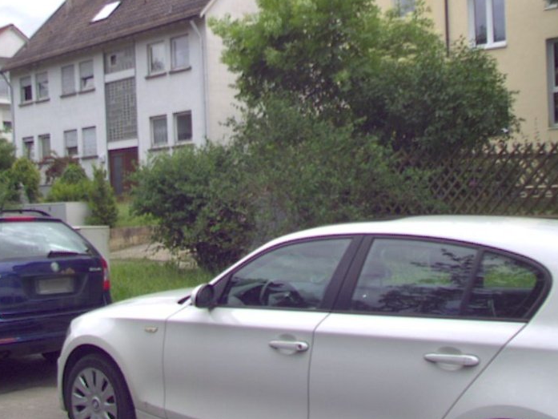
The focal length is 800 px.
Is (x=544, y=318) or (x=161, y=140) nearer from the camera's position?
(x=544, y=318)

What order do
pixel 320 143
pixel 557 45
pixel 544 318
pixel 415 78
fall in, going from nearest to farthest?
pixel 544 318, pixel 320 143, pixel 415 78, pixel 557 45

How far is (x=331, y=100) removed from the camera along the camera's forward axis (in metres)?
13.2

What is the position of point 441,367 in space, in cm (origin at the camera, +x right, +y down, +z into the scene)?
(88, 84, 446)

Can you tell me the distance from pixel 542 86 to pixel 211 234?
12764mm

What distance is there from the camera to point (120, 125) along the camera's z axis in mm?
32746

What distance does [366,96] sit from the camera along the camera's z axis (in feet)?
40.7

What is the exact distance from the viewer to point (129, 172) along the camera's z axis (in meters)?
32.4

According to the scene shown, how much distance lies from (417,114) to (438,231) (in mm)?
1766

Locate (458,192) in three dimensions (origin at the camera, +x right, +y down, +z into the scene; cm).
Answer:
(266, -24, 1217)

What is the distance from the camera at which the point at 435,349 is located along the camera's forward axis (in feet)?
14.5

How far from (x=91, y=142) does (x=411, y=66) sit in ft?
66.7

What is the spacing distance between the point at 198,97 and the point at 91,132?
268 inches

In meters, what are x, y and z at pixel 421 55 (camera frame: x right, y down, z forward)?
(2.91, -3.08, 16.68)

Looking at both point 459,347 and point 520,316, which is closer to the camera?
point 520,316

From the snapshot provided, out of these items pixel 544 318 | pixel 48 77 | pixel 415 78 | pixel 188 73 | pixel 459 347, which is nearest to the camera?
pixel 544 318

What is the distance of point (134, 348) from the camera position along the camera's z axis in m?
5.20

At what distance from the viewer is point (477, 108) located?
473 inches

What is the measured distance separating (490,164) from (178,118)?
18.8m

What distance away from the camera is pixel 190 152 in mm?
31117

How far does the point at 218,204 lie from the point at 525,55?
12028 millimetres

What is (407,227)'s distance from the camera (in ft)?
41.3

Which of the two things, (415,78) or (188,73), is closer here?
(415,78)
